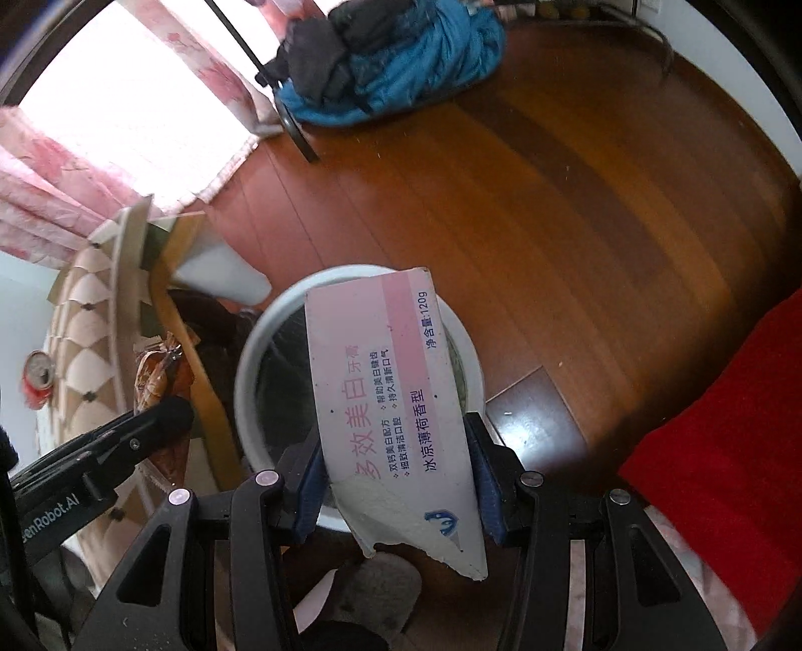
Prompt: I'm wondering whether the torn pink-and-white toothpaste box is less wide than 0.99 inches.
Response: No

